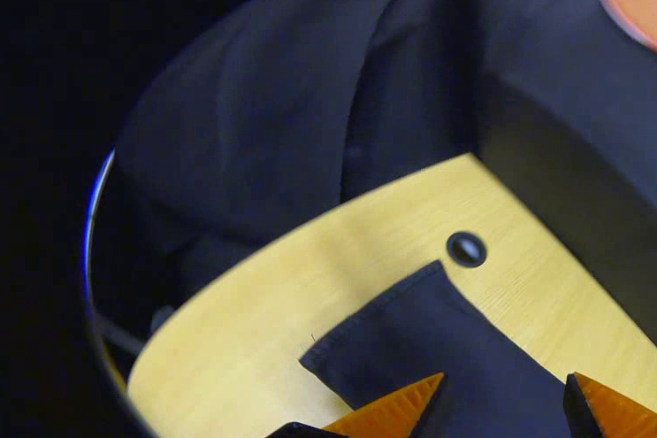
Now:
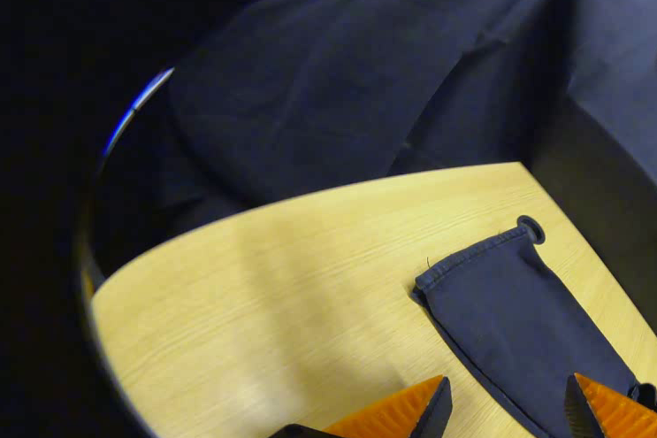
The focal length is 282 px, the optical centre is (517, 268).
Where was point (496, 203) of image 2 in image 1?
[425, 222]
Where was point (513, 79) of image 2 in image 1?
[438, 59]
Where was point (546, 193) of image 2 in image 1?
[503, 186]
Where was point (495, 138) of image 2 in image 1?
[441, 128]
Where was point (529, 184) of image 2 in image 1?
[479, 180]
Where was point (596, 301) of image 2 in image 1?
[559, 320]
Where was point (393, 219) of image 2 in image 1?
[300, 279]
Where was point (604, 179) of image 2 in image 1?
[559, 167]
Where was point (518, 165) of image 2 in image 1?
[468, 157]
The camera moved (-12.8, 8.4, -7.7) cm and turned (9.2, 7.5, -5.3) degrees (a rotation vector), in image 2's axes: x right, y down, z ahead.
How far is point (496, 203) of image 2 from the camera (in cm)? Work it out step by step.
In image 1: (425, 222)
Lens distortion: too large to triangulate
Estimated depth ≈ 41.2 cm
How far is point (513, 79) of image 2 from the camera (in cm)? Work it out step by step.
In image 1: (438, 59)
Lens distortion: too large to triangulate
Estimated depth ≈ 43.2 cm
